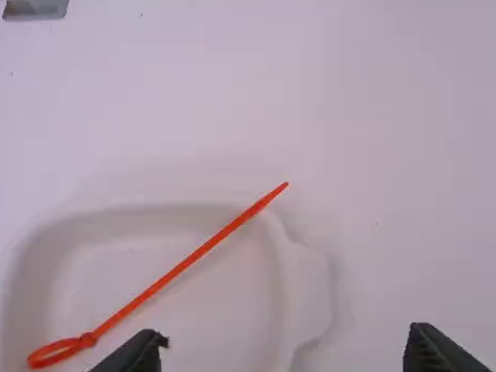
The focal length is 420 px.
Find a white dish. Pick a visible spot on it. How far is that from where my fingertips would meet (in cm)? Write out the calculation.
Where the fingertips would meet: at (286, 349), depth ≈ 9.5 cm
White dish: at (237, 314), depth ≈ 29.7 cm
Forward = object depth - fingertip depth = 29.7 - 9.5 = 20.2 cm
Right of the fingertips ≈ -3.3 cm
Down from the fingertips ≈ 4.9 cm
Total distance = √(forward² + right² + down²) = √(20.2² + (-3.3)² + 4.9²) = 21.0 cm
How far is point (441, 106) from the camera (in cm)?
36.2
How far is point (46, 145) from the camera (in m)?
0.361
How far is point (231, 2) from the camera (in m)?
0.420
